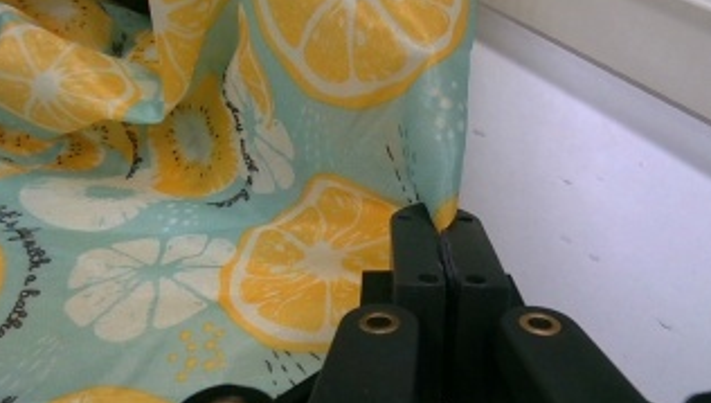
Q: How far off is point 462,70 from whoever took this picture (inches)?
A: 4.2 in
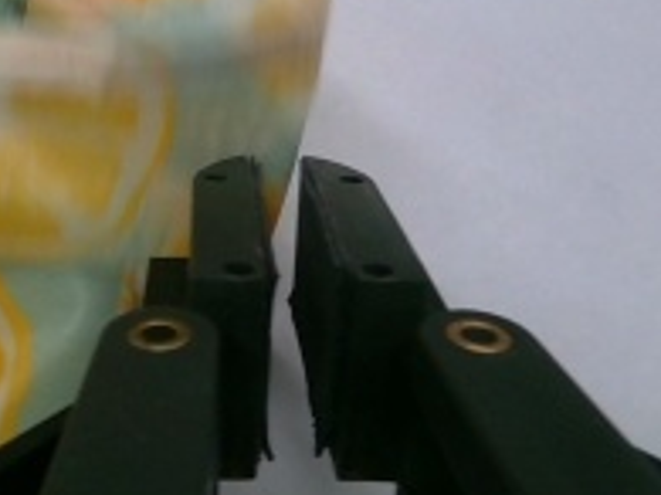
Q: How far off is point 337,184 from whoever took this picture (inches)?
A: 3.8 in
